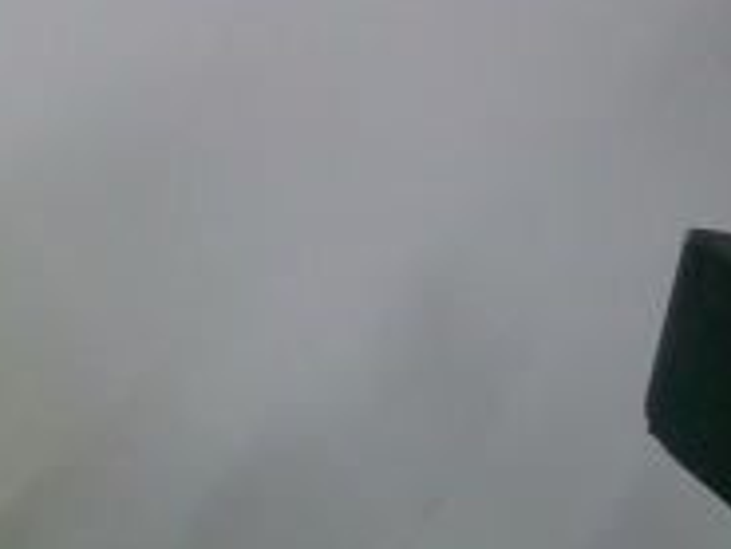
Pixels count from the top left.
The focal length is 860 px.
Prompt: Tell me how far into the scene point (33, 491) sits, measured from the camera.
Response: I'd say 126 mm.

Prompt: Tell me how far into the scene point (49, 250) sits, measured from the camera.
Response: I'd say 149 mm.

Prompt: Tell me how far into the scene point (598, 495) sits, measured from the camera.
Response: I'd say 143 mm.

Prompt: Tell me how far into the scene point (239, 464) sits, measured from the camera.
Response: I'd say 135 mm.

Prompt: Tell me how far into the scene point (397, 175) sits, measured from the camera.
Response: I'd say 170 mm.

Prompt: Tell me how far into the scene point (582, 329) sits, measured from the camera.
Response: I'd say 159 mm.

